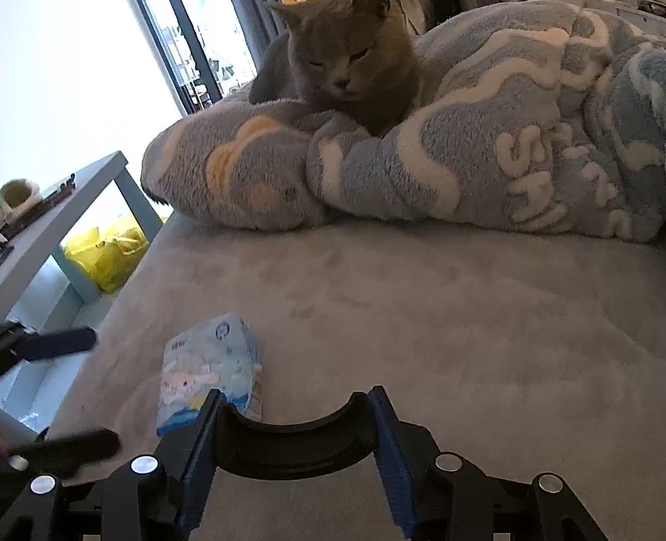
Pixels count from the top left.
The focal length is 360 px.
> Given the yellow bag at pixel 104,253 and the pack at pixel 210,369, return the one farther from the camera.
The yellow bag.
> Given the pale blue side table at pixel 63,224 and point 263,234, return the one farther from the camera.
The pale blue side table at pixel 63,224.
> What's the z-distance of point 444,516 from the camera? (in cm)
6.0 cm.
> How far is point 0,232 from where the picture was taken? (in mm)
563 mm.
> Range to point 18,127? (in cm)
84.5 cm.
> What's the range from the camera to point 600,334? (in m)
0.168 m.
